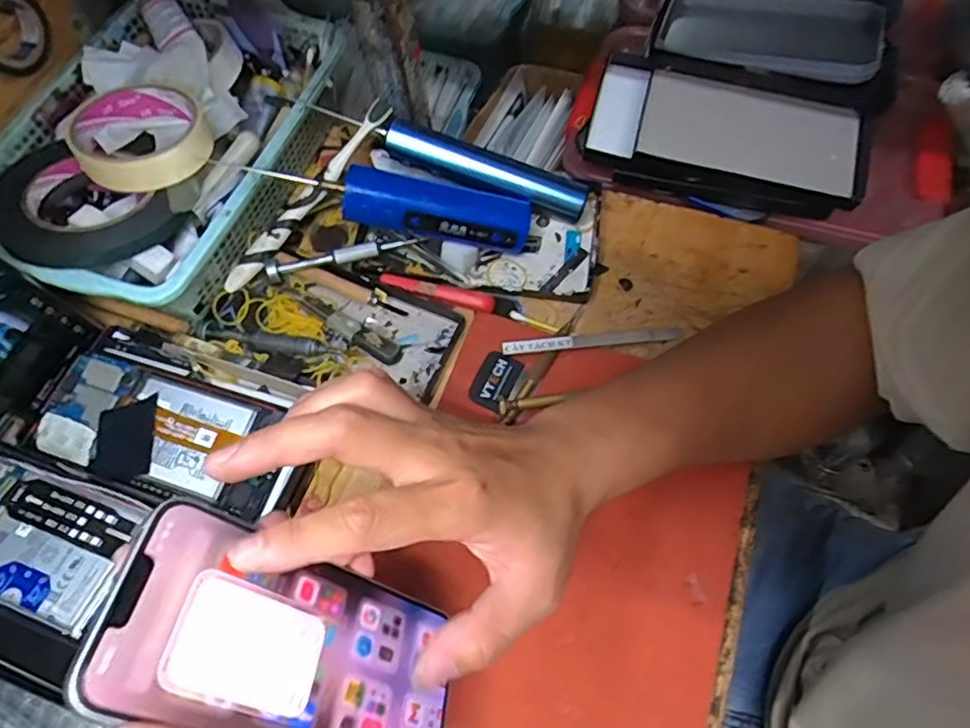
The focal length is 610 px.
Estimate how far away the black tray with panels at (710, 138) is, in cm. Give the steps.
Edge pixels: (591, 112), (866, 173)
Real size ≈ 22.7 cm
Size in the image = √((866 − 591)² + (173 − 112)²) = 282 px
Distance from the camera = focal length × real size / size in the image = 610 × 22.7 / 282 = 49.1 cm
